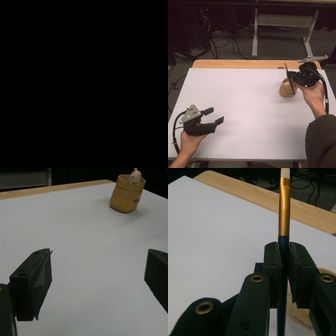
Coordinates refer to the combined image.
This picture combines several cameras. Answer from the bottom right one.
* **point <231, 289> vs the brush at <284, 206> farther:** point <231, 289>
* **point <227, 238> vs point <322, 195> farther:** point <322, 195>
* **point <170, 260> vs point <297, 186> farther:** point <297, 186>
* **point <225, 238> vs point <330, 191> farther:** point <330, 191>
* **point <225, 238> → the brush at <284, 206> length:** 0.296 m
* **range point <170, 260> to point <330, 191>:** 1.693 m
